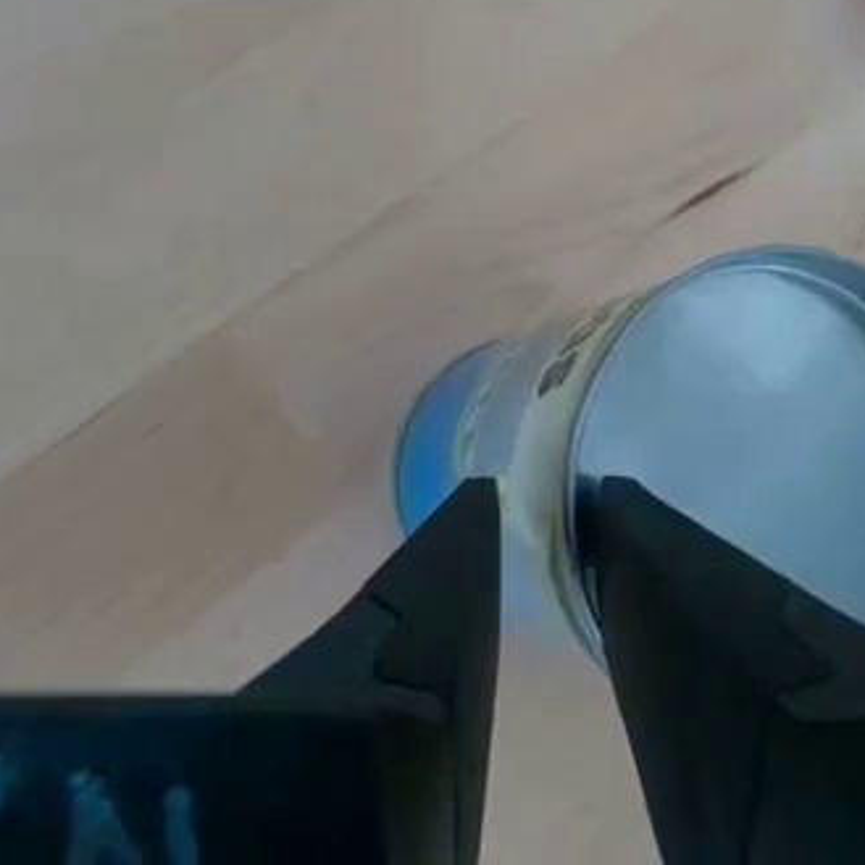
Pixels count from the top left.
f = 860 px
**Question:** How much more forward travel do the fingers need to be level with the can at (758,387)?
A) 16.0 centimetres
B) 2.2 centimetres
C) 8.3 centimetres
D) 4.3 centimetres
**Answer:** B

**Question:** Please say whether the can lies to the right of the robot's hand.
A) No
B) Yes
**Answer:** B

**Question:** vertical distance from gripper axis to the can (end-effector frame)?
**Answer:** Up: 1.2 centimetres

